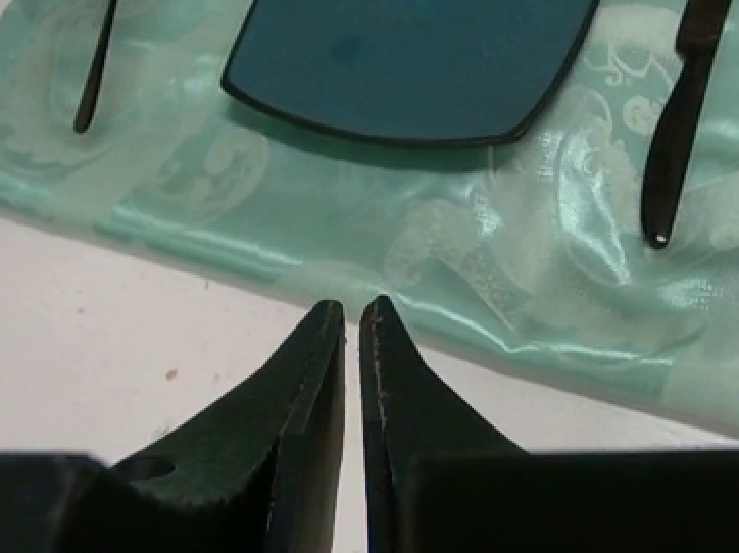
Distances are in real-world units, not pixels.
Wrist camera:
Input: The spot at pixel (470, 468) from the spot at pixel (368, 280), distance?
Output: A straight line from the spot at pixel (470, 468) to the spot at pixel (368, 280) would be 33 cm long.
Input: the depth at the spot at pixel (382, 113)?
Output: The distance from the camera to the spot at pixel (382, 113) is 38 cm.
Input: The spot at pixel (650, 368) or the spot at pixel (470, 468): which one is nearer the camera?
Output: Between the spot at pixel (470, 468) and the spot at pixel (650, 368), the nearer to the camera turns out to be the spot at pixel (470, 468).
Input: depth of the spot at pixel (601, 58)
Output: The picture puts the spot at pixel (601, 58) at a depth of 37 cm.
Input: How far does the camera sit from the spot at pixel (415, 254)?
Output: In camera coordinates, the spot at pixel (415, 254) has a depth of 36 cm.
